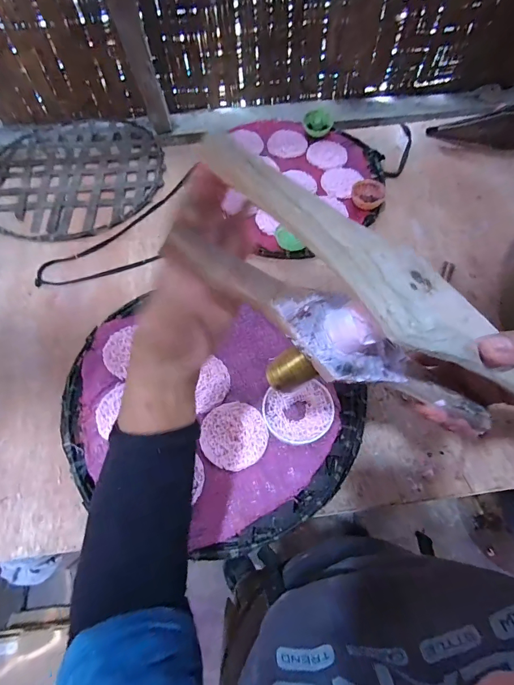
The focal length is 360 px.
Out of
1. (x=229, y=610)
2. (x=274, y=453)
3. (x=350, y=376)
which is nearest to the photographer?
(x=350, y=376)

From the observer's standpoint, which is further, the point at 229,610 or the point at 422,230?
the point at 422,230

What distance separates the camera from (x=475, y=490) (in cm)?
43.8

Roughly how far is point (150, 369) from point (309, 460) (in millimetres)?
239

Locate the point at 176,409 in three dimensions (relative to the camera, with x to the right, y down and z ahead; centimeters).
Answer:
(-6.2, 5.1, 27.5)

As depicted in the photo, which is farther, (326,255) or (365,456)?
(365,456)

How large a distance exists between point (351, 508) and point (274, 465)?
0.366 feet

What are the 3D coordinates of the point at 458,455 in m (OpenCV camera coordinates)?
(0.262, 0.146, 0.461)

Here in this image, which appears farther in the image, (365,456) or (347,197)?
(347,197)

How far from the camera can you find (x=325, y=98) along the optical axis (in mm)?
826

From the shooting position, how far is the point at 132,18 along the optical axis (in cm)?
61.8

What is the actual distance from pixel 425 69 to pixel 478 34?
10.6 cm

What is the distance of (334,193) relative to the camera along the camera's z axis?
654 millimetres

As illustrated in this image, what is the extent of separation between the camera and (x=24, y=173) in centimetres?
69.0

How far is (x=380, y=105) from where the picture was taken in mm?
824

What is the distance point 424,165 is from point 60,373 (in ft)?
2.44

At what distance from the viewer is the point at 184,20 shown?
2.278ft

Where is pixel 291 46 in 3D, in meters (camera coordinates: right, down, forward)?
(0.072, -0.621, 0.747)

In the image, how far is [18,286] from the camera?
569 millimetres

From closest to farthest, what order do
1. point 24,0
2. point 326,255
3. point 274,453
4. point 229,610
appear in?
point 326,255 → point 274,453 → point 229,610 → point 24,0

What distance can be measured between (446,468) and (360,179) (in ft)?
1.68

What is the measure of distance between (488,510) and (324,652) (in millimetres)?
1217

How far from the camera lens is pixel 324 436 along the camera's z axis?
431mm
